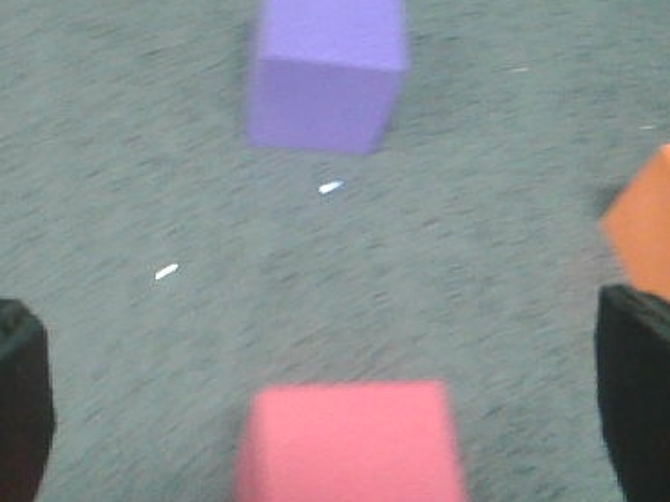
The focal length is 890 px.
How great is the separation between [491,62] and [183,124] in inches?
6.71

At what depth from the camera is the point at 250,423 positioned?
0.29 meters

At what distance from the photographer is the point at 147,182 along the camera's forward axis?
383mm

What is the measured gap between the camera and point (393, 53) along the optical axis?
36.9cm

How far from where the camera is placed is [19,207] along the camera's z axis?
1.197 ft

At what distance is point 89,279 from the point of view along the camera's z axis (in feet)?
1.16

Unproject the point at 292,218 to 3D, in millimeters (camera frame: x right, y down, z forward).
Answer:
(-19, -14, 387)

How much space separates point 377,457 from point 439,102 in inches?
8.65

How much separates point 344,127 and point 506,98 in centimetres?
10.4

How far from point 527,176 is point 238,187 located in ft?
0.46

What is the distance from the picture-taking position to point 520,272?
0.40 metres

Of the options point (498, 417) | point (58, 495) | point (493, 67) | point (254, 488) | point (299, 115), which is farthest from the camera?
point (493, 67)

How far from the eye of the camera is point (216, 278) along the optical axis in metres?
0.36

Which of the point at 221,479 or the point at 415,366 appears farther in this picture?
the point at 415,366

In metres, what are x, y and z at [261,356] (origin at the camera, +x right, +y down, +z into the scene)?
(-0.028, 0.040, 0.351)

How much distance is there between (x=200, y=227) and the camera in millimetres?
376

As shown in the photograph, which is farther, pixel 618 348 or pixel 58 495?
pixel 58 495

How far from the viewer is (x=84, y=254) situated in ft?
1.18

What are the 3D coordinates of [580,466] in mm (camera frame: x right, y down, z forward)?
(93, 81, 354)

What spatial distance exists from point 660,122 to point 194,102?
243 mm

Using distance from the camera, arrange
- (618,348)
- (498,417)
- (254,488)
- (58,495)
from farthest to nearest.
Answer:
(498,417) → (58,495) → (254,488) → (618,348)

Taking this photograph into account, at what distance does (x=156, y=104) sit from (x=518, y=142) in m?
0.18
